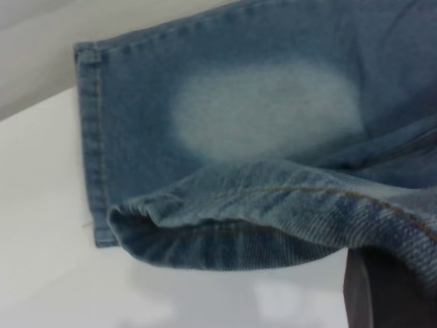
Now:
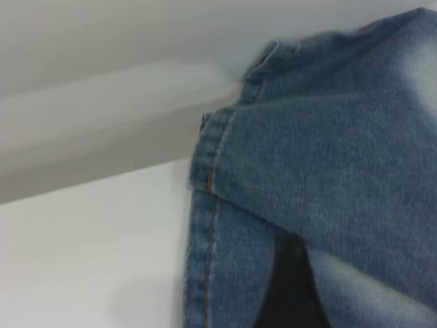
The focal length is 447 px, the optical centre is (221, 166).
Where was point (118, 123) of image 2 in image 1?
[20, 80]
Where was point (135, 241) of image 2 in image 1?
[49, 161]
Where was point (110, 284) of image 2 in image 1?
[38, 193]
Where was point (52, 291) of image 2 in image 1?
out of view
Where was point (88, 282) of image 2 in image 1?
[22, 195]
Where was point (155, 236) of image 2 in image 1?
[64, 154]
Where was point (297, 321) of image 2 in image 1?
on the gripper
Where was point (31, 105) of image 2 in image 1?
out of view
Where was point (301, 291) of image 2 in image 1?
on the gripper
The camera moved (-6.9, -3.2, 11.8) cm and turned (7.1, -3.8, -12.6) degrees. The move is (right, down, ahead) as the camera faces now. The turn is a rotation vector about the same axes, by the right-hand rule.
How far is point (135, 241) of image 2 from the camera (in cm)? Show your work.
Match in image 1: (49, 161)
Lens distortion: small
With the camera's turn undone = (49, 161) rotated by (-7.1, 3.8, 12.6) degrees = (81, 182)
Disparity in y = 182 − 241 = -59 px
Pixels from centre = 182 − 166 = 16 px
Depth = (focal length × move down − pixels from centre × move ahead) / disparity = (447 × (-3.2) − 16 × 11.8) / (-59) = (-1430.4 − 188.8) / (-59) = -1619.2 / (-59) = 27.4 cm
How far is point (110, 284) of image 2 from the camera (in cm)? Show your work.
Match in image 1: (38, 193)
Lens distortion: small
With the camera's turn undone = (38, 193) rotated by (-7.1, 3.8, 12.6) degrees = (63, 210)
Disparity in y = 210 − 284 = -74 px
Pixels from centre = 210 − 166 = 44 px
Depth = (focal length × move down − pixels from centre × move ahead) / disparity = (447 × (-3.2) − 44 × 11.8) / (-74) = (-1430.4 − 519.2) / (-74) = -1949.6 / (-74) = 26.3 cm
